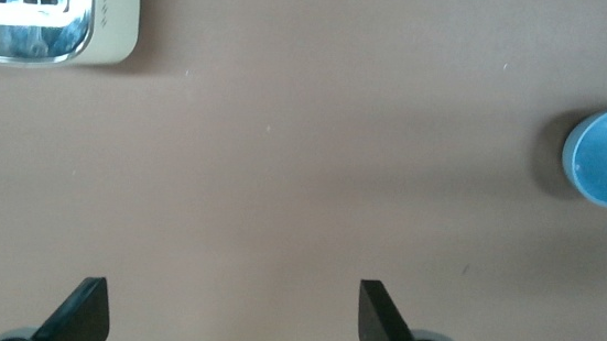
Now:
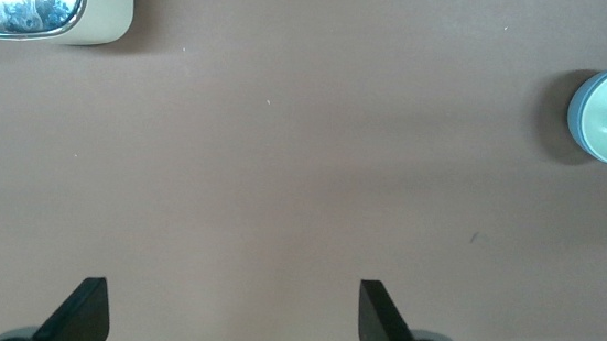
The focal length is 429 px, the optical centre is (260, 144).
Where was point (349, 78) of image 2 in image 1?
[350, 109]
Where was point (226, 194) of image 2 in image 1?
[222, 217]
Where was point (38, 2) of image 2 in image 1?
[44, 29]
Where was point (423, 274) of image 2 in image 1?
[414, 304]
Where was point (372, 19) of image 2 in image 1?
[375, 51]
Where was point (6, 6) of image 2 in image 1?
[13, 31]
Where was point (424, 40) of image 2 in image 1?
[425, 74]
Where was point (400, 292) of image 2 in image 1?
hidden
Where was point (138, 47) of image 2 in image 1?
[141, 69]
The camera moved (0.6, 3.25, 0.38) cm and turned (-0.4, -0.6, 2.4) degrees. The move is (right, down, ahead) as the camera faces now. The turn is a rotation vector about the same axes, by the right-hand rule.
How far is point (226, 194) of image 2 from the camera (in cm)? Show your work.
In image 1: (222, 217)
Lens distortion: small
With the camera's turn undone = (222, 217) rotated by (0.4, 0.6, -2.4) degrees = (230, 215)
Parallax in y = 215 - 194 = 21 px
Pixels from centre = 215 - 144 = 71 px
Depth = (focal length · move down - pixels from centre · move ahead) / parallax = (429 · 3.25 - 71 · 0.38) / 21 = (1394.25 - 26.98) / 21 = 1367.27 / 21 = 65.1 cm
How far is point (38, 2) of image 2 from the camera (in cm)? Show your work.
In image 1: (44, 29)
Lens distortion: small
With the camera's turn undone = (44, 29) rotated by (0.4, 0.6, -2.4) degrees = (45, 35)
Parallax in y = 35 - 2 = 33 px
Pixels from centre = 35 - 144 = -109 px
Depth = (focal length · move down - pixels from centre · move ahead) / parallax = (429 · 3.25 - (-109) · 0.38) / 33 = (1394.25 - (-41.42)) / 33 = 1435.67 / 33 = 43.5 cm
